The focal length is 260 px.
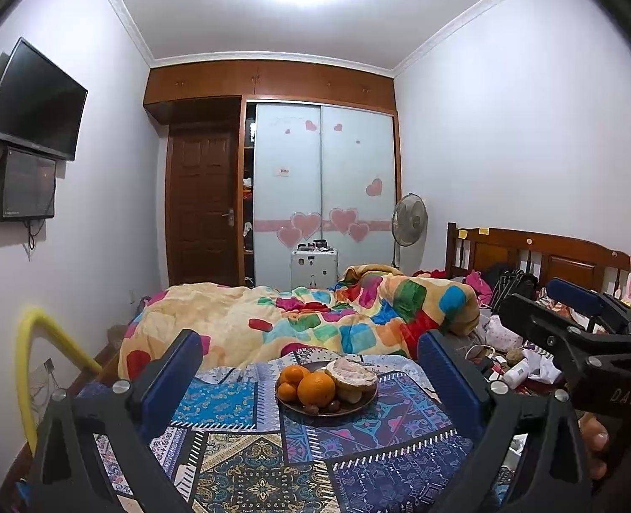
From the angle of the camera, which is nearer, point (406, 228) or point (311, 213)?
point (406, 228)

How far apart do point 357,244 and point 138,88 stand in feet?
8.51

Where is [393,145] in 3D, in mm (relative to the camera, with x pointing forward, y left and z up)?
(2390, -790, 1120)

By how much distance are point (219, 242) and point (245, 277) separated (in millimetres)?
684

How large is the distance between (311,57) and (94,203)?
2.29m

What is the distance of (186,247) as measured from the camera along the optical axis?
2.64 m

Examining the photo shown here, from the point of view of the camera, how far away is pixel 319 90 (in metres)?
2.13

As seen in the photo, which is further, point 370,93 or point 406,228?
point 370,93

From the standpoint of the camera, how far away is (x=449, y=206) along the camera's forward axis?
1.77 m

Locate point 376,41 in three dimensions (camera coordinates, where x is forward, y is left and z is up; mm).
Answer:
(1704, -558, 1931)

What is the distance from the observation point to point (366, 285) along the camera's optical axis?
3.851 ft

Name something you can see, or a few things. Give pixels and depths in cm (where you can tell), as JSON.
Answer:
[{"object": "wooden headboard", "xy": [539, 255]}, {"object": "round metal plate", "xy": [355, 406], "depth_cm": 39.6}, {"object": "patterned blue cloth", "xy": [268, 463], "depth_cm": 27.3}, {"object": "peeled pomelo", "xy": [351, 376], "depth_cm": 40.5}, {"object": "colourful quilt", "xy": [302, 323], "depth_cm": 90.8}, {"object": "yellow tube", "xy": [63, 340]}]

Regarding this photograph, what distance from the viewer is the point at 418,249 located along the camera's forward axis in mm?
2231

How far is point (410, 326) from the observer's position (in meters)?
0.83

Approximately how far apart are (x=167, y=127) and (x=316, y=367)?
3059mm

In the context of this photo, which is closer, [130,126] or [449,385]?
[449,385]

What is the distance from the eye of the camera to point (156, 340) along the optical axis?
27.17 inches

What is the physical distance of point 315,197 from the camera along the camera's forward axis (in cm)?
230.6
